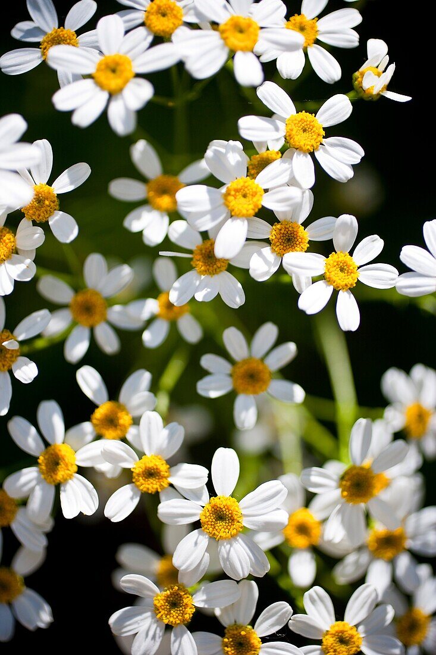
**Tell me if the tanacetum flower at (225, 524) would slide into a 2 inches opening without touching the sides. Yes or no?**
yes

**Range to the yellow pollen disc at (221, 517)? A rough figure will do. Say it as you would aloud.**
six inches

